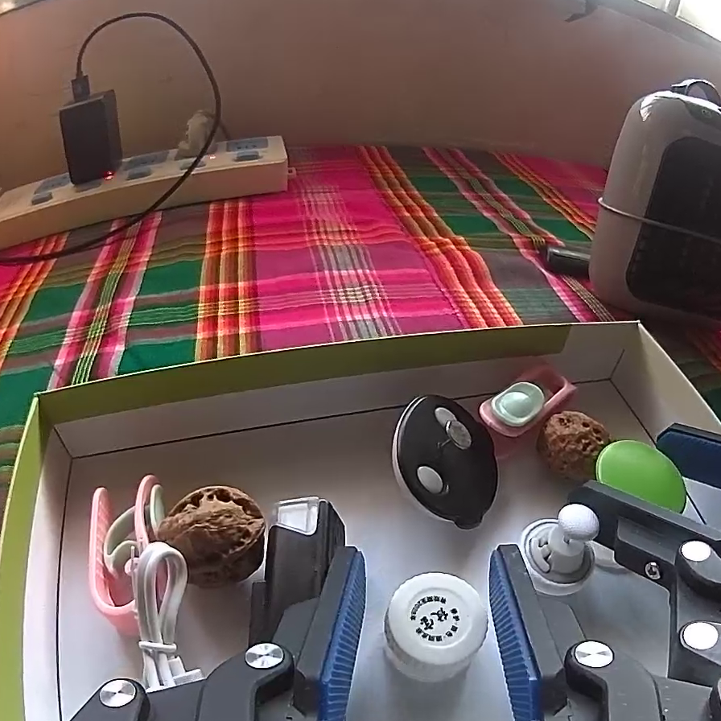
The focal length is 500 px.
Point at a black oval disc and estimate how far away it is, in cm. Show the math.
Pixel: (444, 462)
Edge pixels: (395, 426), (496, 492)
Size in pixels = √((496 - 395)² + (492 - 426)²) = 121 px
Physical size ≈ 4.1 cm
Depth = focal length × physical size / size in pixels = 500 × 4.1 / 121 = 16.9 cm
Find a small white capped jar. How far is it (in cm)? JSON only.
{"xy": [436, 625], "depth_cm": 12.2}
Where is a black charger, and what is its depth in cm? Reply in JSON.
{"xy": [91, 138], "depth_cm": 25.2}
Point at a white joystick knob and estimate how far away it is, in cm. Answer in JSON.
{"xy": [563, 553], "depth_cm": 14.1}
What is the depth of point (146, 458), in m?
0.162
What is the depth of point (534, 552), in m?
0.147
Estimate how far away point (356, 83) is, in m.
0.373
